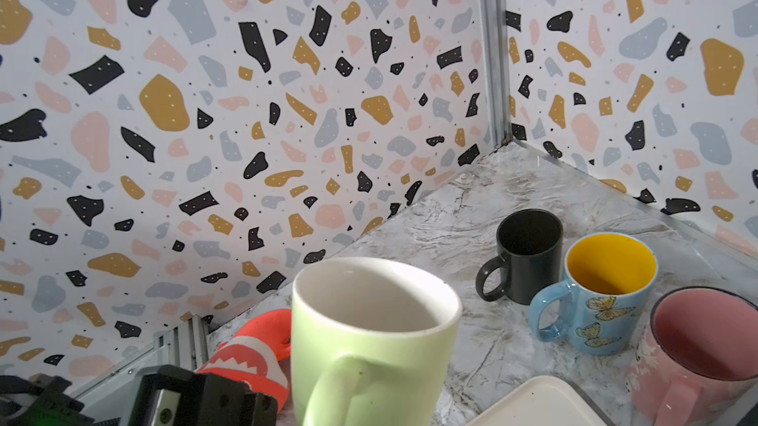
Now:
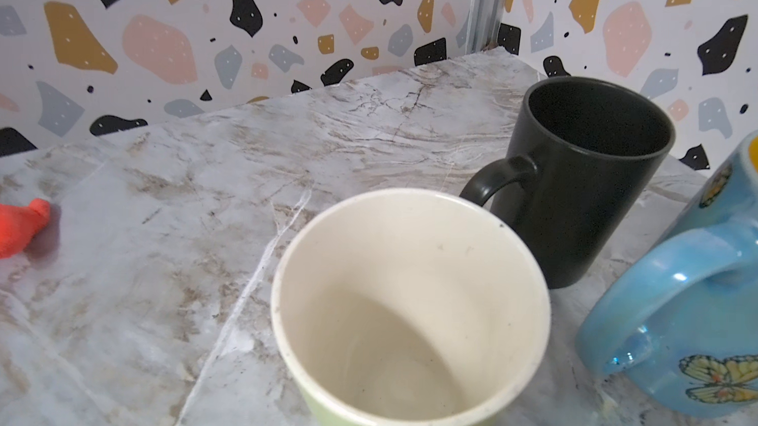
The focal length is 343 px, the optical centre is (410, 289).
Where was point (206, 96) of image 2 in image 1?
[349, 228]
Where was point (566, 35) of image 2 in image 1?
[551, 130]
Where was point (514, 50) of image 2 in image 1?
[523, 138]
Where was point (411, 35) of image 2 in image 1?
[453, 152]
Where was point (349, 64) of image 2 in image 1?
[419, 183]
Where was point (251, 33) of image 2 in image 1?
[368, 191]
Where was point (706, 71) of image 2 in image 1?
[633, 148]
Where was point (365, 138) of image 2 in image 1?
[435, 237]
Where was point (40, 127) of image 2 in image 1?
[286, 267]
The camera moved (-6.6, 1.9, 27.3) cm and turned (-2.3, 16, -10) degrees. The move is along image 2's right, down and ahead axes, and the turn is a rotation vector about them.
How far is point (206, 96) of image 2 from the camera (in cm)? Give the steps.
Match in image 1: (349, 228)
Lens distortion: small, but non-square pixels can throw off triangulation
Depth by eye ≈ 39.3 cm
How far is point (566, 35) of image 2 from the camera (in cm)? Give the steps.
Match in image 1: (551, 130)
Lens distortion: small, but non-square pixels can throw off triangulation
Depth by eye ≈ 42.8 cm
